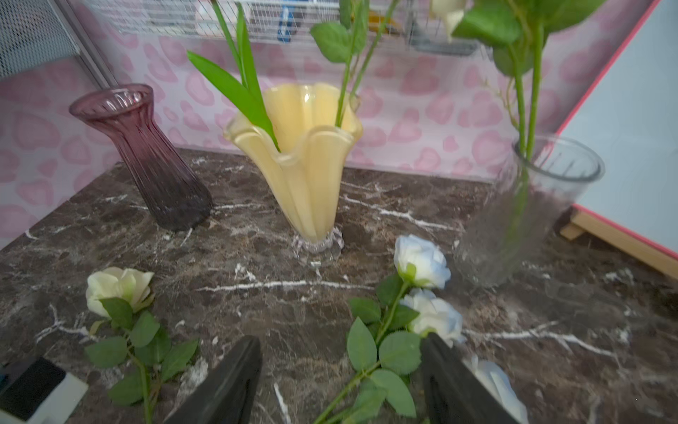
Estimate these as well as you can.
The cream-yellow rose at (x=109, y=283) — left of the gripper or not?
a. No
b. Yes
b
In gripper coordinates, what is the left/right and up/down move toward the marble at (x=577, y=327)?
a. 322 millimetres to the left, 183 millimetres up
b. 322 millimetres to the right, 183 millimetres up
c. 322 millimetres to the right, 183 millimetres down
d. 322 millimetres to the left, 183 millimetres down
c
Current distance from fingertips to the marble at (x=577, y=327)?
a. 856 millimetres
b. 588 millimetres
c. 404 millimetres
c
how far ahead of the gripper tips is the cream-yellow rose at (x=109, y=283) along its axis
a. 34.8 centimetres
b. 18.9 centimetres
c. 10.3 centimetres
b
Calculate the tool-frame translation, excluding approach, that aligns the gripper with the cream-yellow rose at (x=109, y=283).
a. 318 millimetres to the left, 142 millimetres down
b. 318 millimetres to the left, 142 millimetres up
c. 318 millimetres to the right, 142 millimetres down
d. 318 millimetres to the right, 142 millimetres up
a
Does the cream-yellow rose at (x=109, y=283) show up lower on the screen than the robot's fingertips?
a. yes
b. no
b
